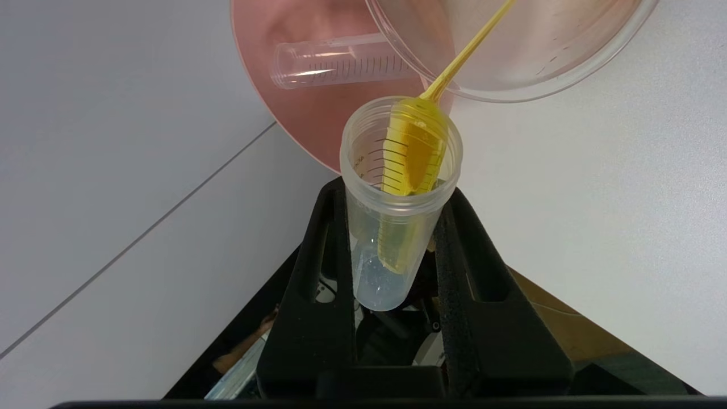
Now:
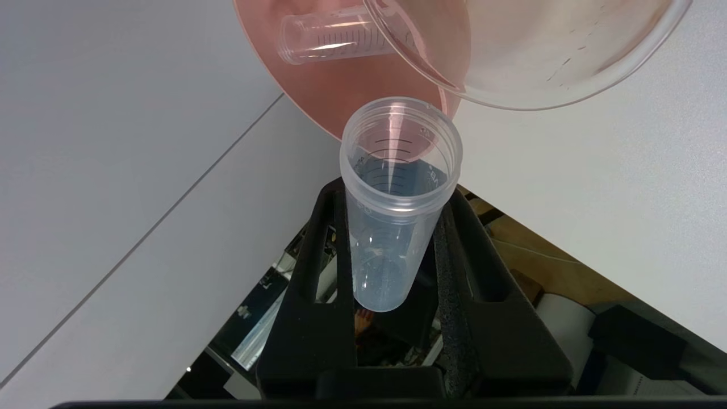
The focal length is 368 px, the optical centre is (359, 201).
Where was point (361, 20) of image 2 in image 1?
[351, 51]
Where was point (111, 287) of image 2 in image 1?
[64, 318]
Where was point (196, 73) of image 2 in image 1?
[185, 97]
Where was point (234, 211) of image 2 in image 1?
[209, 244]
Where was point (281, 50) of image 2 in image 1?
[274, 75]
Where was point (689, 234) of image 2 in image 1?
[663, 265]
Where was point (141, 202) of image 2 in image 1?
[112, 224]
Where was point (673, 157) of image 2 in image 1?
[643, 186]
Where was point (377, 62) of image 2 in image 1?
[365, 93]
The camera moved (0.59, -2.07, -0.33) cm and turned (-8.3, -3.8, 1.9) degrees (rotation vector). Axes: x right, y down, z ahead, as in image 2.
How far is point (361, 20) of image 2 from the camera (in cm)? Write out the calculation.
In image 1: (351, 51)
Lens distortion: small
Without the rotation = (351, 51) rotated by (8.3, 3.8, -1.9) degrees = (369, -16)
Parallax in y = -16 - 20 = -36 px
Pixels from centre = -16 - 201 = -217 px
Depth = (focal length · move down - pixels from centre · move ahead) / parallax = (368 · (-2.07) - (-217) · (-0.33)) / (-36) = (-761.76 - 71.61) / (-36) = -833.37 / (-36) = 23.1 cm
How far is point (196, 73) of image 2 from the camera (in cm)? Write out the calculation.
In image 1: (185, 97)
Lens distortion: small
Without the rotation = (185, 97) rotated by (8.3, 3.8, -1.9) degrees = (202, 46)
Parallax in y = 46 - 73 = -27 px
Pixels from centre = 46 - 201 = -155 px
Depth = (focal length · move down - pixels from centre · move ahead) / parallax = (368 · (-2.07) - (-155) · (-0.33)) / (-27) = (-761.76 - 51.15) / (-27) = -812.91 / (-27) = 30.1 cm
